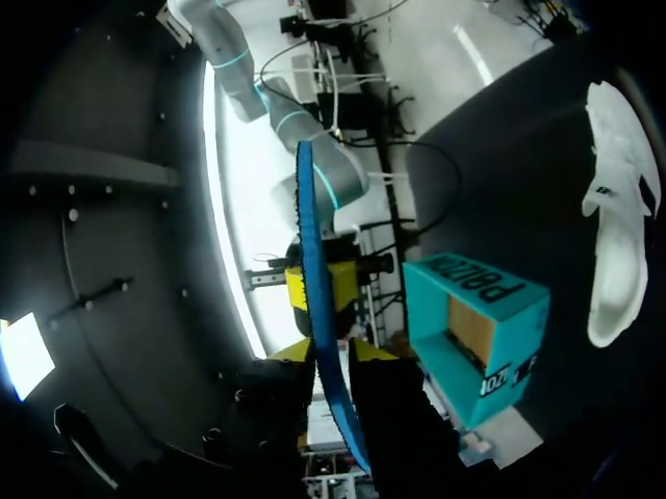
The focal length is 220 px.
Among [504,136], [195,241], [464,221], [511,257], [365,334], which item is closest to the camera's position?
[504,136]

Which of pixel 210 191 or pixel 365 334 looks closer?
pixel 210 191

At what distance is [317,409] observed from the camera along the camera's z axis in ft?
8.775

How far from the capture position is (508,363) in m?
0.246

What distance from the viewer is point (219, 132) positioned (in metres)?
2.661

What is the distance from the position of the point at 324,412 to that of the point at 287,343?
4.348 feet

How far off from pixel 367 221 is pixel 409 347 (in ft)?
6.360

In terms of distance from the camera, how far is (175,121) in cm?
215.9

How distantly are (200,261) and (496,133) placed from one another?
3.314 metres

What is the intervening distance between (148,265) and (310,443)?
9.780 feet

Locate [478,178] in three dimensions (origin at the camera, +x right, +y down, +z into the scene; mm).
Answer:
(324, -176, 399)

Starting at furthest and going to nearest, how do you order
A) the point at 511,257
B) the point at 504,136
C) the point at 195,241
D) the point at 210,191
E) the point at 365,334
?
the point at 365,334, the point at 195,241, the point at 210,191, the point at 511,257, the point at 504,136

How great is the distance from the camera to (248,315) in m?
2.862

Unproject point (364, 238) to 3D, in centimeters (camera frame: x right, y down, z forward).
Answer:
(41.9, -24.4, 307.5)

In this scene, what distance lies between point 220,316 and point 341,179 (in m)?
3.281

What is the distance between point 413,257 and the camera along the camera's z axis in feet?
9.536

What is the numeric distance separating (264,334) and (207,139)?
3.127 meters

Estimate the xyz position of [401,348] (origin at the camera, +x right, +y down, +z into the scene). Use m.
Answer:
(1.016, 1.429, 3.058)

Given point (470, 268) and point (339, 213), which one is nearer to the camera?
point (470, 268)

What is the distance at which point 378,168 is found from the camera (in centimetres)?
292.8

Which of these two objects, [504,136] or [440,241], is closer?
[504,136]

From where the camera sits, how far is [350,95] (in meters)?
1.783

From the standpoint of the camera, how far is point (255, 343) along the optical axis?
2.883 m
